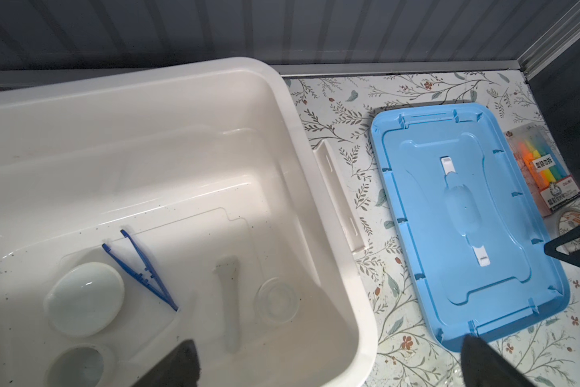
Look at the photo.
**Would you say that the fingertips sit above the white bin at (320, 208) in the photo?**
No.

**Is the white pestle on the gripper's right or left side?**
left

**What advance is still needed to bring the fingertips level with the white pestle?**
That'd be 16.9 cm.

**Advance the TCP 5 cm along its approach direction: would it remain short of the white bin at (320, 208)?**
Yes

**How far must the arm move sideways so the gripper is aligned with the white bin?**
From here, 0.5 cm to the left.

